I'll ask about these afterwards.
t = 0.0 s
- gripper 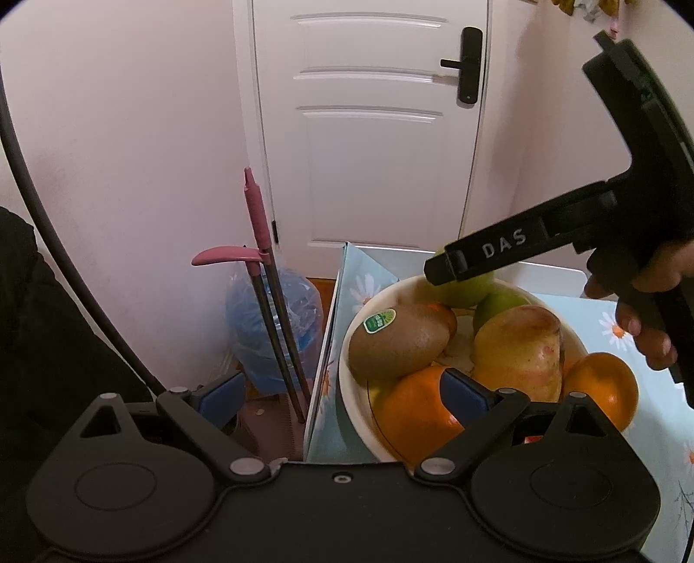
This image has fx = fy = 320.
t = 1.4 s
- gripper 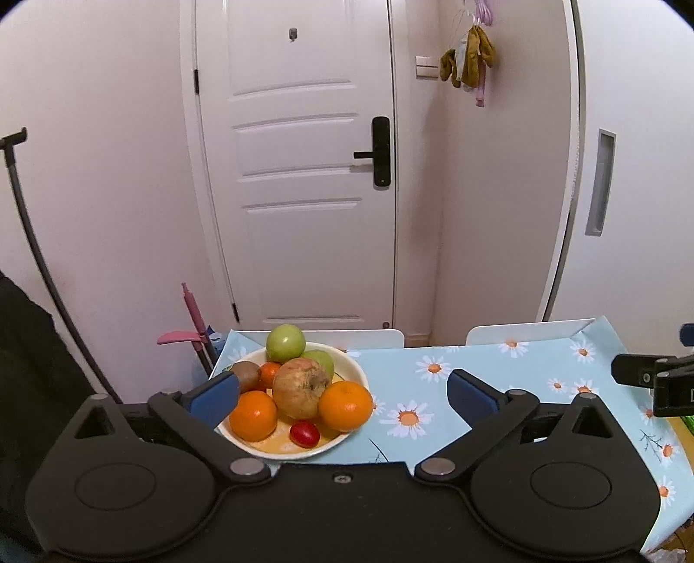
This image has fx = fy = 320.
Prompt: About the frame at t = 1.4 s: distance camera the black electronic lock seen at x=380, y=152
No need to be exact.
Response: 44 inches.

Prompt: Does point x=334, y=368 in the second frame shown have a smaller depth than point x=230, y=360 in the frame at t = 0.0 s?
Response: Yes.

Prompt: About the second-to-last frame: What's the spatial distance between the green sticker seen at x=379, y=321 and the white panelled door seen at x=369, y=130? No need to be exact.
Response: 39 inches.

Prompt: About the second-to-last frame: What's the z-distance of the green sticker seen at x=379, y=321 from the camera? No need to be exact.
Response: 8 inches.

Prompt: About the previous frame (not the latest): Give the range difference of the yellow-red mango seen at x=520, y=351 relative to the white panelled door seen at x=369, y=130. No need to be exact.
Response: -33 inches.

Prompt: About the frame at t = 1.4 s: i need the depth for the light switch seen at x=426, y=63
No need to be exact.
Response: 37 inches.

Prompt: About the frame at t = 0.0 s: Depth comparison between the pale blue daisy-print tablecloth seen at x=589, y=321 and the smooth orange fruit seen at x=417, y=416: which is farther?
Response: The pale blue daisy-print tablecloth.

